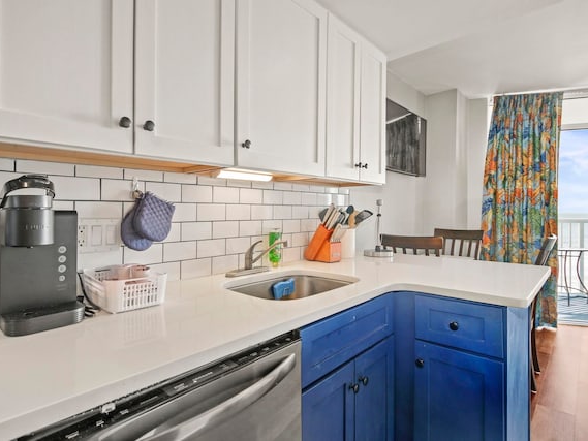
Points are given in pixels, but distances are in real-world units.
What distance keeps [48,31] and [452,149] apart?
382 centimetres

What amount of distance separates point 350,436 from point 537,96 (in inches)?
160

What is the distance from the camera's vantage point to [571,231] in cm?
408

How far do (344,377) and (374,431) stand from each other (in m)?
0.36

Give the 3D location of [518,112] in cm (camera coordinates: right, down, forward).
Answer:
(243, -118, 387)

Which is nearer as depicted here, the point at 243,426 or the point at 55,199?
the point at 243,426

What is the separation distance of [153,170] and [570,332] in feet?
14.1

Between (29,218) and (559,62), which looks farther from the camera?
(559,62)

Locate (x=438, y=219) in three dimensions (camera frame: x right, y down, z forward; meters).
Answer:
(1.62, -0.01, 3.98)

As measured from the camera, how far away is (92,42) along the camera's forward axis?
0.96 meters

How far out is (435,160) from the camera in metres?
3.99

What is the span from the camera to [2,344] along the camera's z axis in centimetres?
81

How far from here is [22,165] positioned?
110cm

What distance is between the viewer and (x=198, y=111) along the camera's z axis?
121cm

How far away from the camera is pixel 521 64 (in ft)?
10.5

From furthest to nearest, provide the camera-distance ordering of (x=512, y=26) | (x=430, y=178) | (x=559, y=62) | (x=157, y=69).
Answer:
(x=430, y=178), (x=559, y=62), (x=512, y=26), (x=157, y=69)

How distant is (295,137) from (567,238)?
4080mm

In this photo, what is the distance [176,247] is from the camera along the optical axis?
58.8 inches

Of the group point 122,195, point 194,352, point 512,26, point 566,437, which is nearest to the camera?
point 194,352

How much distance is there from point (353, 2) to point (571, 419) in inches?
105

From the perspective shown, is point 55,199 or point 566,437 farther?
point 566,437

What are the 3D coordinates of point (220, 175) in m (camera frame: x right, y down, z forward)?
(-0.31, -0.19, 1.52)

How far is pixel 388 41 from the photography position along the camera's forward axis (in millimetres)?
2055
